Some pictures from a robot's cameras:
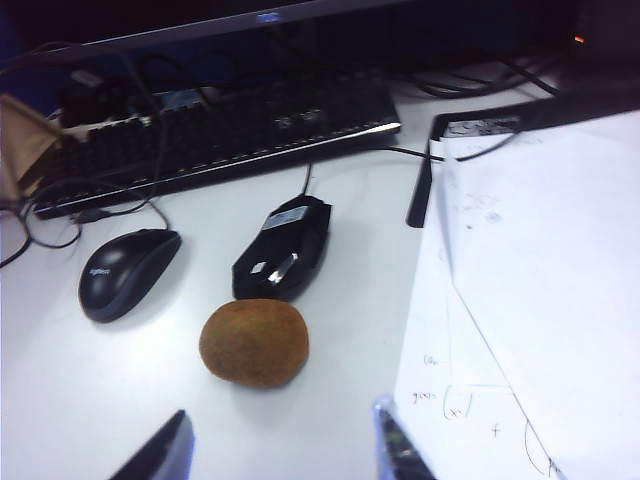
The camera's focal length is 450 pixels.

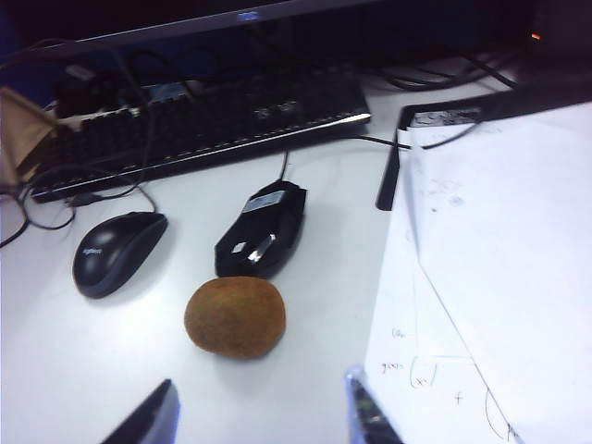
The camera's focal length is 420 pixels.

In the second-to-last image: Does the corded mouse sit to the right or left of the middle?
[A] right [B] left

B

